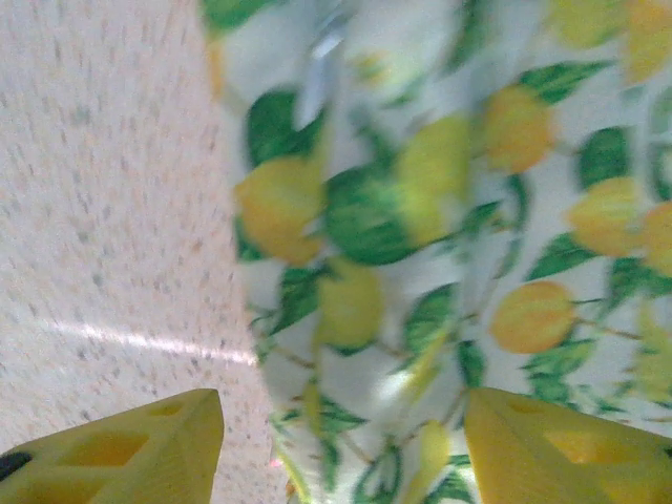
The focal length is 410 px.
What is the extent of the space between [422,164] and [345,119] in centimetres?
1.8

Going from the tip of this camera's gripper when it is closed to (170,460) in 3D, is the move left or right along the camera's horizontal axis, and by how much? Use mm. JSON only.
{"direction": "left", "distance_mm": 29}

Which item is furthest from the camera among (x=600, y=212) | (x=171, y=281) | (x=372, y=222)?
(x=171, y=281)

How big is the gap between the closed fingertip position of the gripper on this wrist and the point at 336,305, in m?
0.024

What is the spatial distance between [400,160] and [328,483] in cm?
8.2

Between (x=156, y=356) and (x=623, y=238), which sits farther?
(x=156, y=356)

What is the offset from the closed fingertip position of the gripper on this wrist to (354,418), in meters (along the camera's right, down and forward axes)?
(0.003, 0.005, 0.008)

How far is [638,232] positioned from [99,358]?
198 mm

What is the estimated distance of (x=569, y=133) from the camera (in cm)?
10.5

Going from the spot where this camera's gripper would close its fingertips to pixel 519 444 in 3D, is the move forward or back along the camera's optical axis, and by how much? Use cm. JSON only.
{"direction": "back", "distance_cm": 2.5}

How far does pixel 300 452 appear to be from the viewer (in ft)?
0.338

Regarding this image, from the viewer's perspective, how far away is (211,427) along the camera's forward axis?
0.088 m

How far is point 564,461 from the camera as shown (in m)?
0.060

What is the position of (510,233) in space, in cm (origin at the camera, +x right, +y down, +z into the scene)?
(4.8, -0.6, 11.4)

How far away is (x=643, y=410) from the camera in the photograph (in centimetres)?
11.6

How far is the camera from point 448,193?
87 mm

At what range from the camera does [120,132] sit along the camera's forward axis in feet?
0.467

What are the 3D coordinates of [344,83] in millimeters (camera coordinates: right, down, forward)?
(1, -33, 79)

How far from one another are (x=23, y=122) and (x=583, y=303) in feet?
0.622

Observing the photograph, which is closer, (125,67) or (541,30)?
(541,30)

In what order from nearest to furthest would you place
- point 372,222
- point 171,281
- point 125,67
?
1. point 372,222
2. point 125,67
3. point 171,281

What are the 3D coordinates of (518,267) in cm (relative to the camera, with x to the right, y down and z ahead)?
(5.1, 0.3, 11.5)

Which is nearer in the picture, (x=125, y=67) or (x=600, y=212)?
(x=600, y=212)

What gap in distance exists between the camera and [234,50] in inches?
3.05

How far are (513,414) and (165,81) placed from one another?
0.461 feet

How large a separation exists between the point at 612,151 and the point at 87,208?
170mm

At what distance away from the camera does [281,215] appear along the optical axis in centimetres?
8.7
